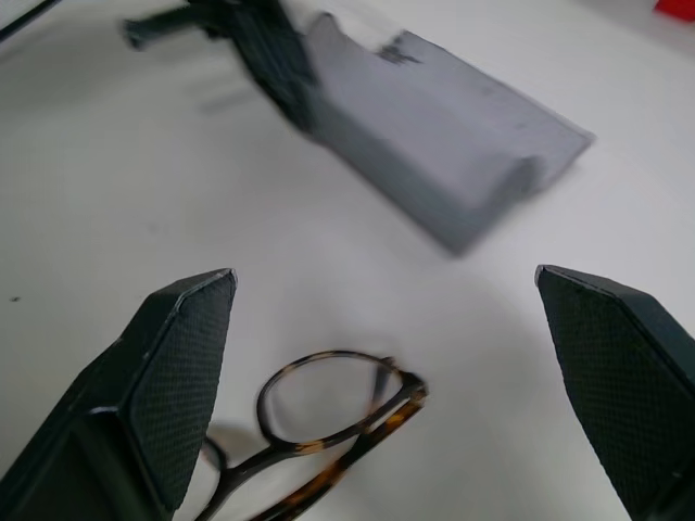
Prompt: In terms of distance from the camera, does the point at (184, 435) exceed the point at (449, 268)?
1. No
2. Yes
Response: 1

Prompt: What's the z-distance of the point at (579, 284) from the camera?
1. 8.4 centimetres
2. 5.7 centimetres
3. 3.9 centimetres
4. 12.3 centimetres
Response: 1

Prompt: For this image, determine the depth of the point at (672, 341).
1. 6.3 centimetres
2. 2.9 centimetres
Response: 1

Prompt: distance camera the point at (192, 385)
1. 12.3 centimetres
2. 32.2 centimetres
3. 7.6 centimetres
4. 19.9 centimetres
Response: 3

